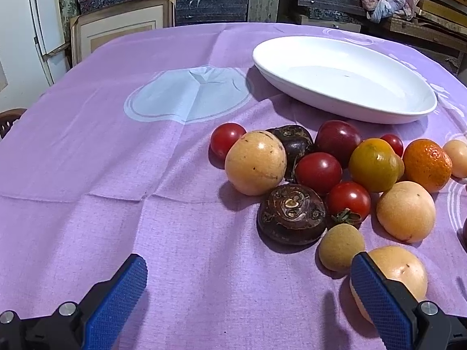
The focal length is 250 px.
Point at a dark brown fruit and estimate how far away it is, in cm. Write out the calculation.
Position in the image: (293, 212)
Opposite edges: (258, 210), (325, 218)
Size in pixels = sqrt((325 - 258)^2 + (218 - 210)^2) = 67 px
Physical size ≈ 4.2 cm
Depth = focal length * physical size / size in pixels = 250 * 4.2 / 67 = 15.7 cm
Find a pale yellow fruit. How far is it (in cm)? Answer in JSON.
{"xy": [405, 210], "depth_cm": 14.2}
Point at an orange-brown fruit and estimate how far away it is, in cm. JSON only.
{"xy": [428, 164], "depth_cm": 16.3}
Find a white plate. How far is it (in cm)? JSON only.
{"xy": [343, 79], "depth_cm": 32.1}
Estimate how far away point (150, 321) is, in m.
0.12
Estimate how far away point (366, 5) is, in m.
1.00
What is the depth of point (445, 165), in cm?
16.1
